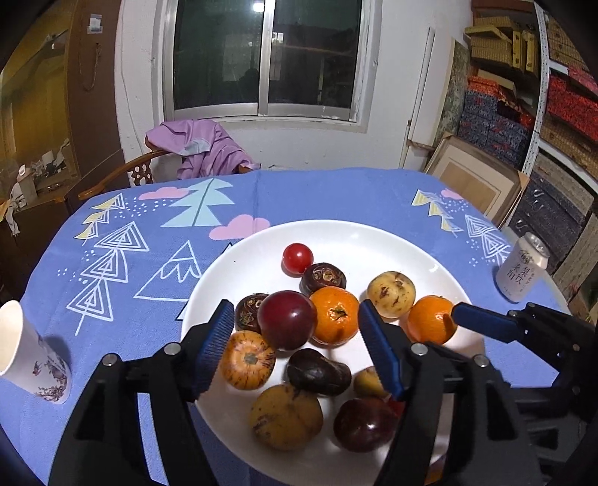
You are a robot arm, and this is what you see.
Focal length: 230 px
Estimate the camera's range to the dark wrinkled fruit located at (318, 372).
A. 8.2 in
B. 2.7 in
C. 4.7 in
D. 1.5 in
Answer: C
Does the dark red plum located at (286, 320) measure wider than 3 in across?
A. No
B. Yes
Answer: A
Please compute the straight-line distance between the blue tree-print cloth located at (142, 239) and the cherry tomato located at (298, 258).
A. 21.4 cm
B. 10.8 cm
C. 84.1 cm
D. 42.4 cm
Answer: A
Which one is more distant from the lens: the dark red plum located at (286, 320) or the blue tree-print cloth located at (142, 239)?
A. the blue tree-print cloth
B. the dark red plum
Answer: A
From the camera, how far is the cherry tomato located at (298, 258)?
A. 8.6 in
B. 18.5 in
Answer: A
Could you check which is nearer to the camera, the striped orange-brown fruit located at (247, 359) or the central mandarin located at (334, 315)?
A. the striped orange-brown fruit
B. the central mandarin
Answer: A
